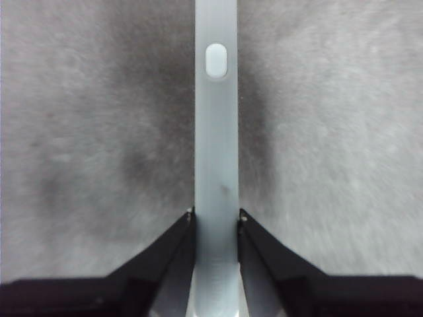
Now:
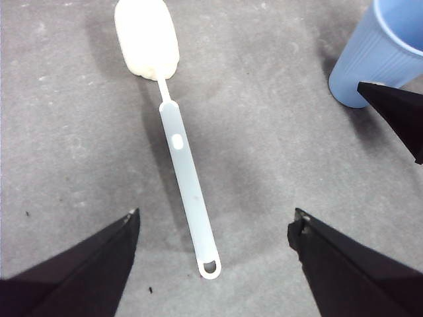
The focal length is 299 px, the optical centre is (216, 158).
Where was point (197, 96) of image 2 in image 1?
[263, 31]
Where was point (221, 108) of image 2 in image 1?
[293, 58]
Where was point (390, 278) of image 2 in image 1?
on the gripper
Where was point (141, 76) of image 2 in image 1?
out of view
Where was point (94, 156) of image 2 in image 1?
[95, 89]
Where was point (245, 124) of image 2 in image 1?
[323, 90]
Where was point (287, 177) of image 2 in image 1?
[366, 184]
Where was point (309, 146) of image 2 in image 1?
[407, 144]
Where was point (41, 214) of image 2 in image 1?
[4, 160]
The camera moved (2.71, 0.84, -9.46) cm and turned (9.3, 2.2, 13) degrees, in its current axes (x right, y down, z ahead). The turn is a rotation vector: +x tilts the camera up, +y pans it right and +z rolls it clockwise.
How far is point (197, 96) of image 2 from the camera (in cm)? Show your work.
Same point in image 1: (263, 31)
Lens distortion: small
With the camera's turn undone = (263, 31) rotated by (-9.3, -2.2, -13) degrees = (226, 80)
Disparity in x = 226 − 197 = 29 px
Pixels from centre = 226 − 216 = 10 px
Depth = (focal length × move right − pixels from centre × move ahead) ÷ disparity = (299 × 2.71 − 10 × (-9.46)) ÷ 29 = (810.29 − (-94.6)) ÷ 29 = 904.89 ÷ 29 = 31.2 cm
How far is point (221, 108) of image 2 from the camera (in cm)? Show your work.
Same point in image 1: (293, 58)
Lens distortion: small
With the camera's turn undone = (293, 58) rotated by (-9.3, -2.2, -13) degrees = (260, 97)
Disparity in x = 260 − 221 = 39 px
Pixels from centre = 260 − 216 = 44 px
Depth = (focal length × move right − pixels from centre × move ahead) ÷ disparity = (299 × 2.71 − 44 × (-9.46)) ÷ 39 = (810.29 − (-416.24)) ÷ 39 = 1226.53 ÷ 39 = 31.4 cm
